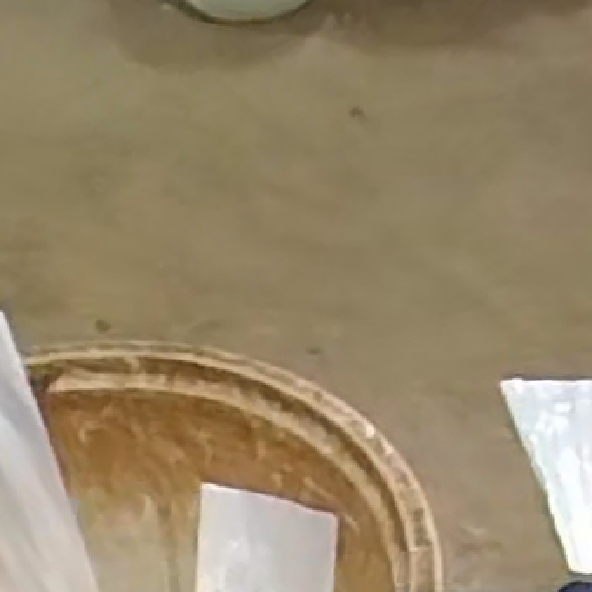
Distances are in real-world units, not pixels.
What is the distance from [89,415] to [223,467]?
0.18 metres

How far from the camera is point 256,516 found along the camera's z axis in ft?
4.95

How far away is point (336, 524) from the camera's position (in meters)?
1.45

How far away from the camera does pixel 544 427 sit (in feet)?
7.45

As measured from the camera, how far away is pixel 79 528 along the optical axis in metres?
1.55

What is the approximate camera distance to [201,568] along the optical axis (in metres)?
1.55

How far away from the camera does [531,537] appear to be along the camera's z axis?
199.3cm

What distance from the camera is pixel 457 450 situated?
2365 millimetres

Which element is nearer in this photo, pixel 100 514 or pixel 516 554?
pixel 100 514

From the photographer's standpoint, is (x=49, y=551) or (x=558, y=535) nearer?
(x=49, y=551)

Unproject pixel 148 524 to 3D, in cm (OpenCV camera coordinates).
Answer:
(-18.5, 28.9, 157.1)

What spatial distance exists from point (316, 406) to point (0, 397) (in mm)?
394

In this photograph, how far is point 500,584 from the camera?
1961 mm

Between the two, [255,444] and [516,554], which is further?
[516,554]

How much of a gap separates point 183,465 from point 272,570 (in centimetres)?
16.8

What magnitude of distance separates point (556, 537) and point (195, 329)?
3.532 feet

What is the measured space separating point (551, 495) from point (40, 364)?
91.9cm

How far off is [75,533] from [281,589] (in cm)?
26.6

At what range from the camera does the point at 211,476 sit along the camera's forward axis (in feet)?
5.03

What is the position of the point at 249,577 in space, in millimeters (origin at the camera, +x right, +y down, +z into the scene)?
(-56, 344, 1523)

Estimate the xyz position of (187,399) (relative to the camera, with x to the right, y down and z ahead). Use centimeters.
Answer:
(-13.0, 12.4, 150.0)
